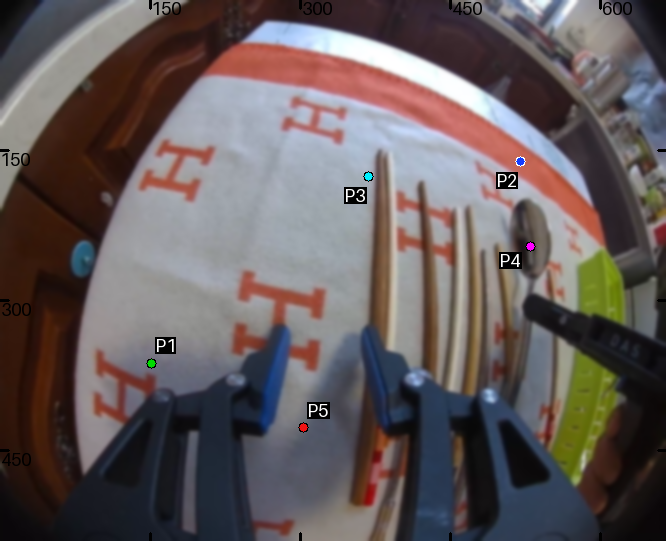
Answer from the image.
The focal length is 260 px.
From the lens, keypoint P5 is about 4 inches away.
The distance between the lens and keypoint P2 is 9 inches.
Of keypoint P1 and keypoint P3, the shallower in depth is keypoint P1.
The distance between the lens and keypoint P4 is 6 inches.
